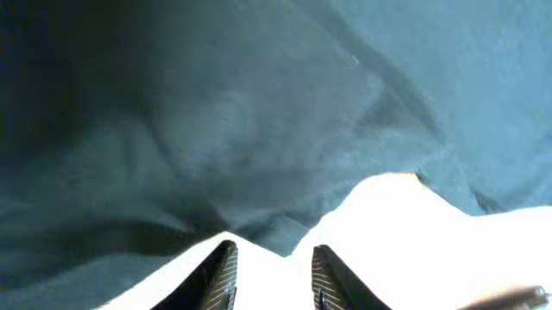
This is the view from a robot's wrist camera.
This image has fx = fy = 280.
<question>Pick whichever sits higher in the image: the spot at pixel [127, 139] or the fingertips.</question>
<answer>the spot at pixel [127, 139]</answer>
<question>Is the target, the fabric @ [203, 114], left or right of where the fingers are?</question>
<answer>left</answer>
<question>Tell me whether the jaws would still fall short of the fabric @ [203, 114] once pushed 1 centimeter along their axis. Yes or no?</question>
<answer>yes</answer>
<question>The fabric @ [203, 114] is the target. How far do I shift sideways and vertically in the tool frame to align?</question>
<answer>left: 2.6 cm, up: 4.1 cm</answer>
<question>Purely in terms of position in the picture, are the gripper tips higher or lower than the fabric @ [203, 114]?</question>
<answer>lower</answer>
